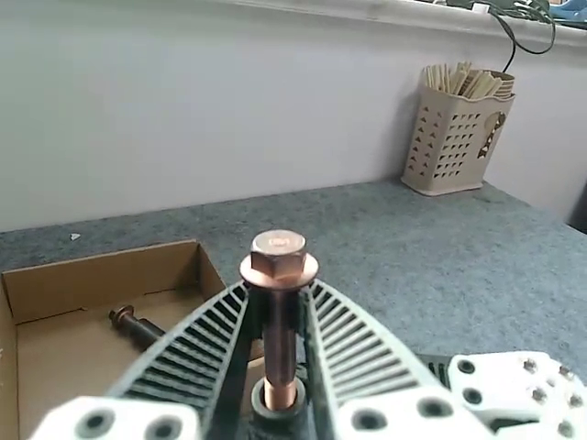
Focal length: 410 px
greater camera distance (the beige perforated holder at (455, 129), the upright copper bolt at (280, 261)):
The beige perforated holder.
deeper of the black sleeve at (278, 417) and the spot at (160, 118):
The spot at (160, 118).
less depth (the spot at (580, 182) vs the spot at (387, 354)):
The spot at (387, 354).
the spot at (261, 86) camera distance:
50 centimeters.
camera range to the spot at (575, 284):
49 centimeters.
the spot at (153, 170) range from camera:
48 centimeters.
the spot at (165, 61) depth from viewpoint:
43 centimeters.
